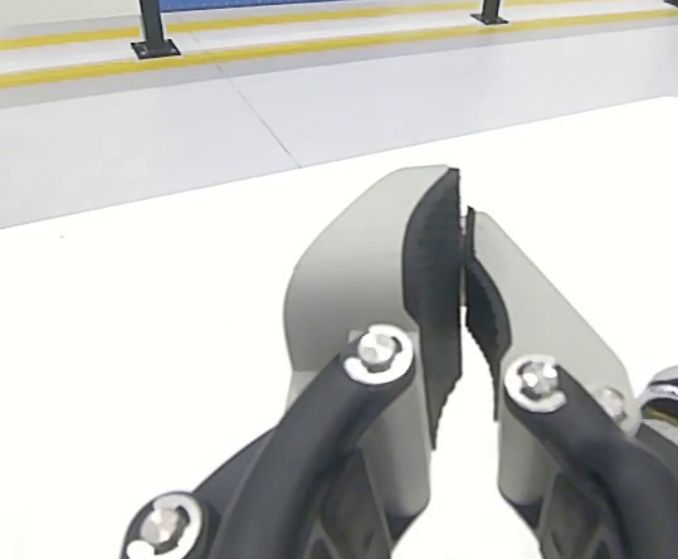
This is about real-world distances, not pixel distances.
How far from the spot at (73, 233) is the spot at (500, 144)? around 411mm
Let me know the depth of the spot at (340, 37). around 2286mm
Tell me the distance between the camera and the spot at (94, 526). around 345mm
Of the spot at (55, 557) and the spot at (325, 113), which lies nearer to the camera? the spot at (55, 557)
Please compute the straight-line distance between the spot at (196, 95) and the spot at (340, 37). around 665mm
